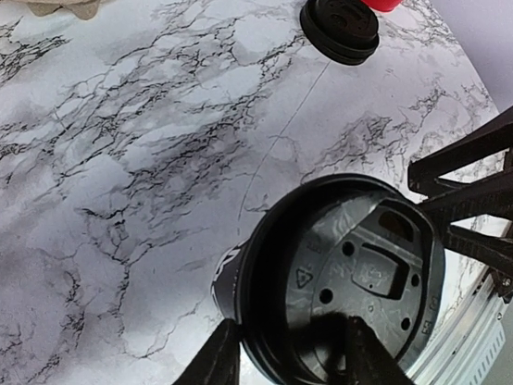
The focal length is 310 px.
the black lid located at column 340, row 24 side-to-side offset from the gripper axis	right 5 centimetres
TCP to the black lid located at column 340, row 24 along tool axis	25 centimetres
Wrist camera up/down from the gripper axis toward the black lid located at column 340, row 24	up
